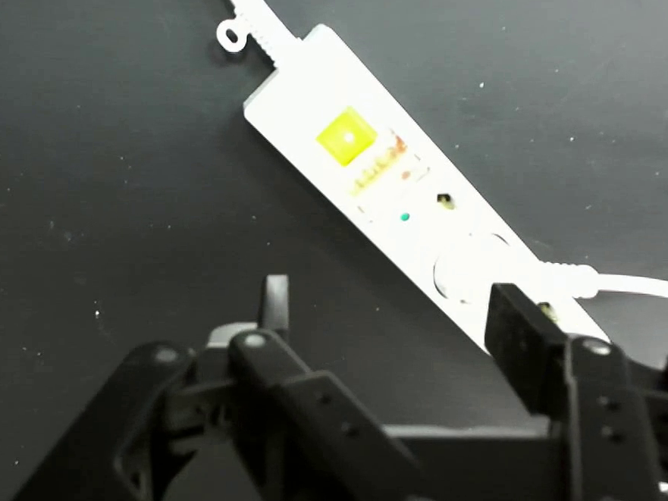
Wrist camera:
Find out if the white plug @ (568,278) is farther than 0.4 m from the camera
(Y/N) N
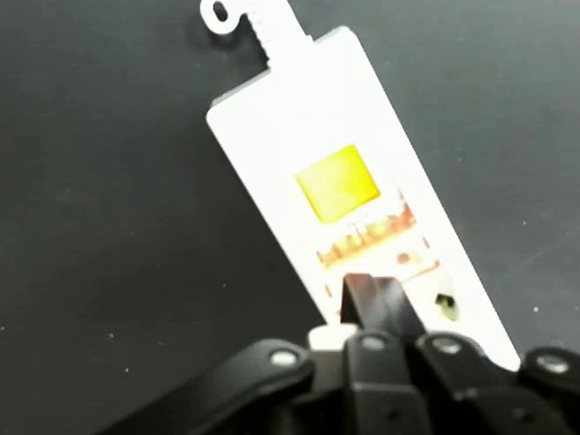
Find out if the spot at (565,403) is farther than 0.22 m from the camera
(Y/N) N
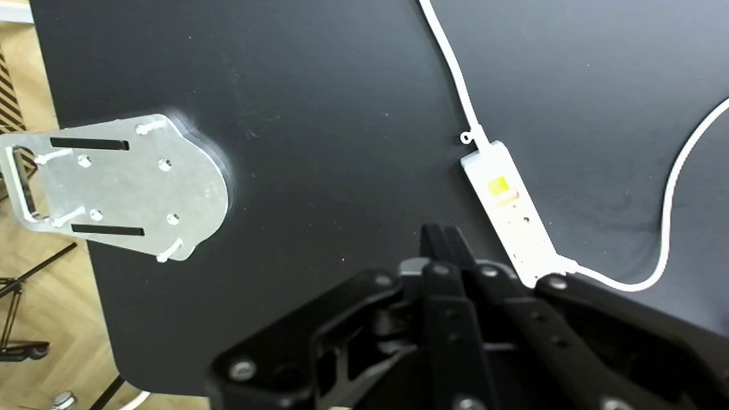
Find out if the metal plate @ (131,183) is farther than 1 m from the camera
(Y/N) N
